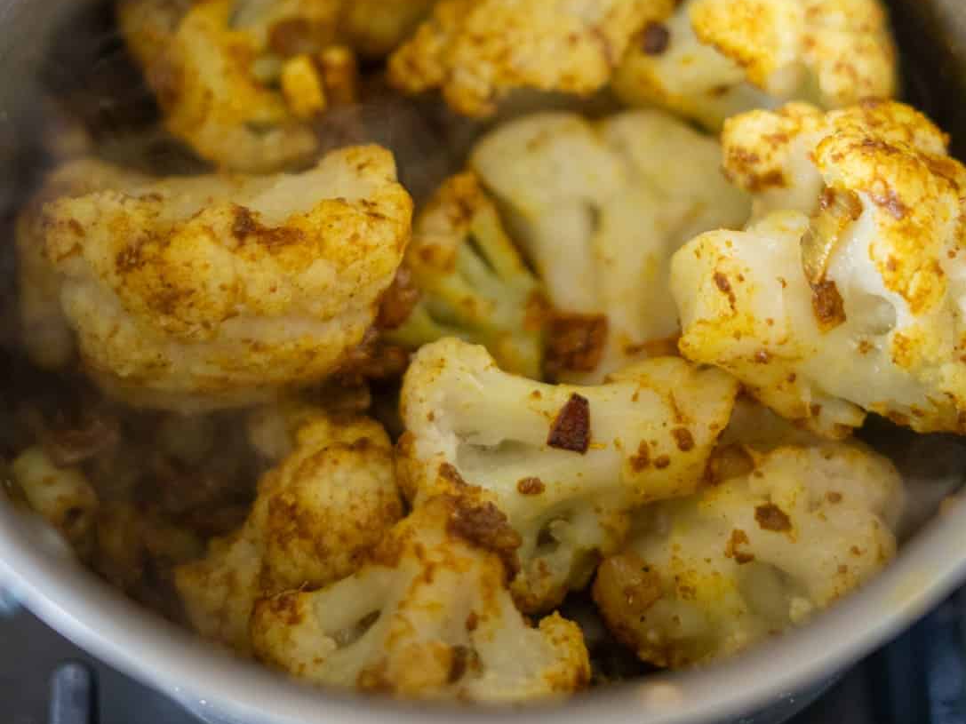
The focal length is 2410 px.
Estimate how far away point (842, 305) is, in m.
0.36
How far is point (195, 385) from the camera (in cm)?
37.1
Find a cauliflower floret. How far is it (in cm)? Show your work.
Pixel: (221, 274)
Edge pixels: (32, 303), (403, 248)
Apparent span = √((403 - 32)² + (303 - 248)²) = 375 px
Actual span ≈ 5.7 cm
Distance = focal length · actual span / apparent span = 2410 · 5.7 / 375 = 36.6 cm
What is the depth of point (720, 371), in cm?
36.8
